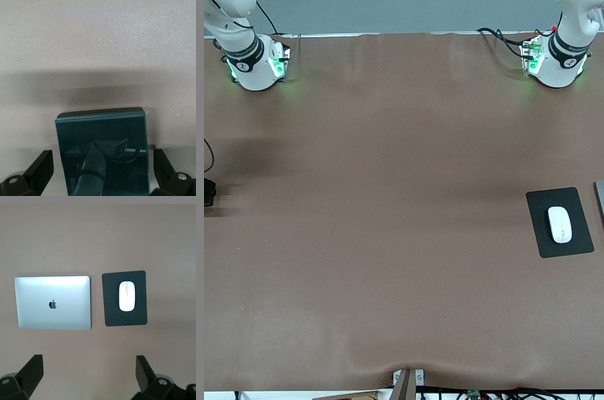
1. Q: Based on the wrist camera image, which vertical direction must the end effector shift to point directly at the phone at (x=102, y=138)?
up
